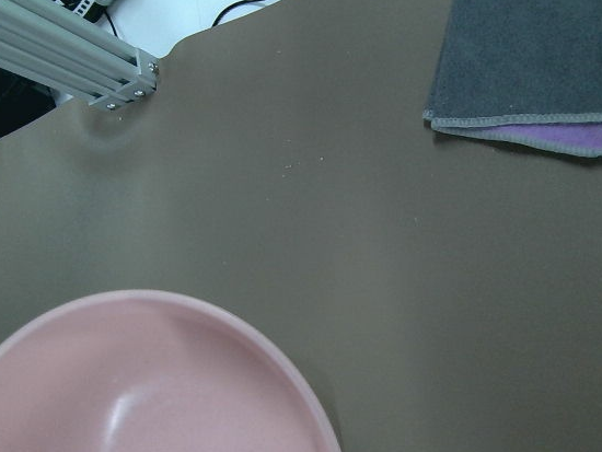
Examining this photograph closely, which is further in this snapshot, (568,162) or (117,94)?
(117,94)

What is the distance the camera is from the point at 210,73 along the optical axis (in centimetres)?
43.1

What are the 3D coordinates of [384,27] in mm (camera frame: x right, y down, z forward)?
(60, -142, 364)

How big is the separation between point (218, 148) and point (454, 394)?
0.849 feet

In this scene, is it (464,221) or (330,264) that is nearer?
(464,221)

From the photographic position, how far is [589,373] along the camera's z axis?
285 millimetres

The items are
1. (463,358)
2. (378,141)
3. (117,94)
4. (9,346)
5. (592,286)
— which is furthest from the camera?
(117,94)

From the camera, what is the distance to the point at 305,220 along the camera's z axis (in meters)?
0.377

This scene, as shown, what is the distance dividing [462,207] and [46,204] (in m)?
0.405

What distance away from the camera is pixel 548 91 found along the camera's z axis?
30.3 centimetres

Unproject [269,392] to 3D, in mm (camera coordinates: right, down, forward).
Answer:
(-12, 63, 190)

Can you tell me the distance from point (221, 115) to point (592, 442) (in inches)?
13.53

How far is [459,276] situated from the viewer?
1.060 feet

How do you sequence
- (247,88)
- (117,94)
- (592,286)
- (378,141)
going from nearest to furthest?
(592,286)
(378,141)
(247,88)
(117,94)

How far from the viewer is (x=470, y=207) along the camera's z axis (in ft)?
1.065

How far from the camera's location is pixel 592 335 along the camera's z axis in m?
0.286

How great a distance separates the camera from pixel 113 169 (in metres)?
0.472

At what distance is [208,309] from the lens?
0.185 meters

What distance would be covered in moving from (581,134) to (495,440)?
18.9 cm

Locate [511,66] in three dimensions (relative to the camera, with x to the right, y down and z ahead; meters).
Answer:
(0.130, -0.099, 0.314)

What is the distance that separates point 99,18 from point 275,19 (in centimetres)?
36.2

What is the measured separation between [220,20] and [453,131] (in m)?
0.351
